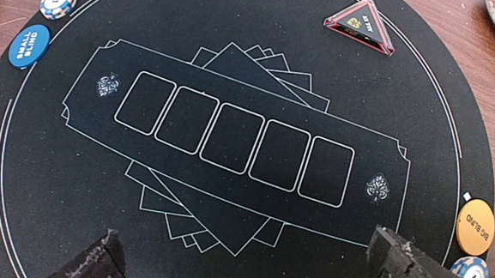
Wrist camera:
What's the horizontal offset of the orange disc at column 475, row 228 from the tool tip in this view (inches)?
7.5 right

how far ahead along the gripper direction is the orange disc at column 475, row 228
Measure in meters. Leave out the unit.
0.052

